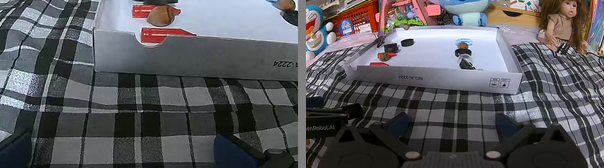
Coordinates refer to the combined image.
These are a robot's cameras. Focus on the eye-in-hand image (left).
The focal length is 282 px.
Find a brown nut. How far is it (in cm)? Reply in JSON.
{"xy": [161, 14], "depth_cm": 25.4}
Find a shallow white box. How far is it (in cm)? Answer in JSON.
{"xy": [239, 58], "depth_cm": 18.4}
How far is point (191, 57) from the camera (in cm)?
18.7
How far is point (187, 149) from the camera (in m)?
0.149
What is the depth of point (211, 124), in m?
0.163
